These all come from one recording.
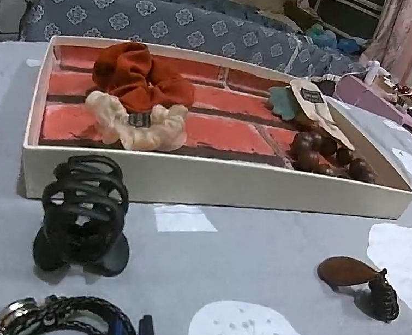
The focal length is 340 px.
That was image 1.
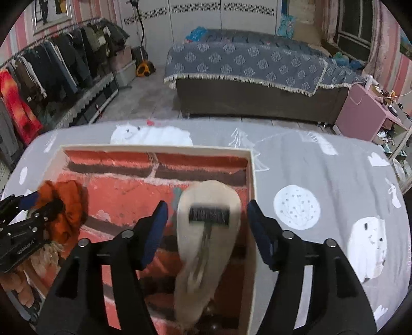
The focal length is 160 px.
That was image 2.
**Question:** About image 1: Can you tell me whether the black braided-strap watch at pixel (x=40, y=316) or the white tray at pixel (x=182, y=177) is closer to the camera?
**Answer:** Looks like the black braided-strap watch.

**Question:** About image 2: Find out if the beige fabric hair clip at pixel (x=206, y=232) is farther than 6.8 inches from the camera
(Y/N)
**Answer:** N.

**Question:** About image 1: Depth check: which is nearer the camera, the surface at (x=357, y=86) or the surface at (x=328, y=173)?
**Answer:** It's the surface at (x=328, y=173).

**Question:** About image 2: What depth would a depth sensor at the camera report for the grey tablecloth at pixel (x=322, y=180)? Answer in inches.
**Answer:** It's about 6.6 inches away.

